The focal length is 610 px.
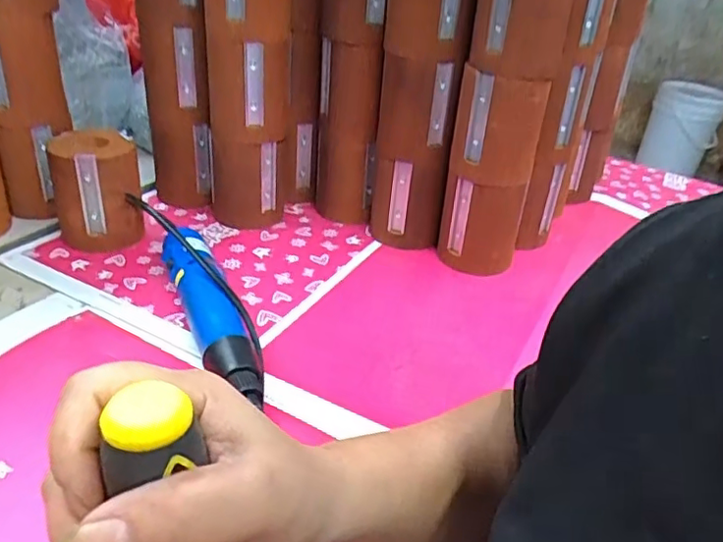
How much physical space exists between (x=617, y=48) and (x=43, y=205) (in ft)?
2.189

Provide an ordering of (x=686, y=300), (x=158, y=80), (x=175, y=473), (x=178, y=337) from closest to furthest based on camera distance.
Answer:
(x=175, y=473) < (x=686, y=300) < (x=178, y=337) < (x=158, y=80)

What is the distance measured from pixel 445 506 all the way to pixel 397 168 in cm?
39.9

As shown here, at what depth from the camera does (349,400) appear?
45.3 centimetres

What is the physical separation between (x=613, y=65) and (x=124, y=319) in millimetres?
619

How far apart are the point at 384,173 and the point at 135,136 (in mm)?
360

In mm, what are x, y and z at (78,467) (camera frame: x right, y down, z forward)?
(-82, 57, 176)

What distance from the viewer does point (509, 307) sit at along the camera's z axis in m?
0.554

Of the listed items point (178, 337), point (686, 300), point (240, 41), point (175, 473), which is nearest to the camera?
point (175, 473)

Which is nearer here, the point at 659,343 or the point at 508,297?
the point at 659,343

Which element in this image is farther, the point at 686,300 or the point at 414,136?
the point at 414,136

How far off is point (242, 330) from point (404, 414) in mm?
142

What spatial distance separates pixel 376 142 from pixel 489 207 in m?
0.138

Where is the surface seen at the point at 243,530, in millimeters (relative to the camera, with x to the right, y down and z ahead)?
(-34, 74, 173)

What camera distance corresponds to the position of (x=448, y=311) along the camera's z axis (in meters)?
0.555

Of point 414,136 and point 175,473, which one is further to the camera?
point 414,136

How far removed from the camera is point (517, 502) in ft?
0.687

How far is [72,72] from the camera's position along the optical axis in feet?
2.362

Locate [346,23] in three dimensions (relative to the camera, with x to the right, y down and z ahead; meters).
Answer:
(-0.014, -0.234, 0.575)

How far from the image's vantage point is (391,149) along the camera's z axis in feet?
2.004

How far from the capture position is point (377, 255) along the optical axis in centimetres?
64.2

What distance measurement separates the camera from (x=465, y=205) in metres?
0.590

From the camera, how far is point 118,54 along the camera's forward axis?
76.0 cm
